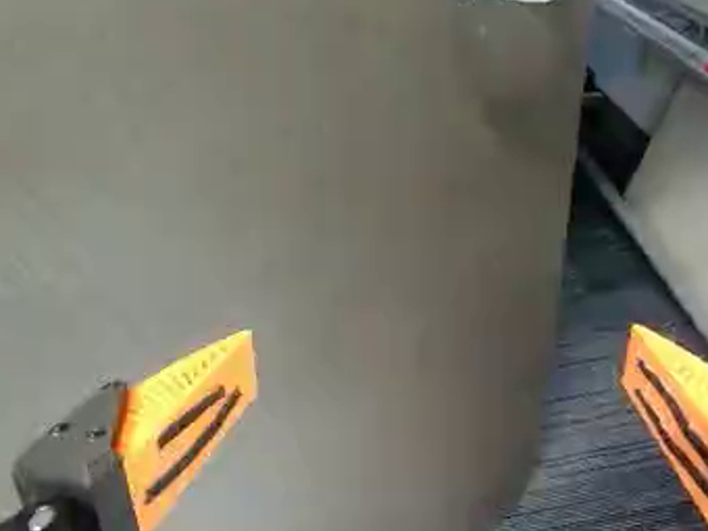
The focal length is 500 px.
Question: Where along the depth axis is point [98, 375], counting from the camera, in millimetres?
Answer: The depth is 270 millimetres.

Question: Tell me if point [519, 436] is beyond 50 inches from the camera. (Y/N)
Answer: N

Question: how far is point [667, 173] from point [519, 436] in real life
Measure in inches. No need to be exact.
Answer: Estimated: 37 inches.

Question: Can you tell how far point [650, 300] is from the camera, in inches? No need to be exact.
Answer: About 50 inches from the camera.

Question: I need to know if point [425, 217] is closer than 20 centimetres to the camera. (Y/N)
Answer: N

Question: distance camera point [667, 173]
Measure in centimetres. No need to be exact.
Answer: I'd estimate 128 centimetres.

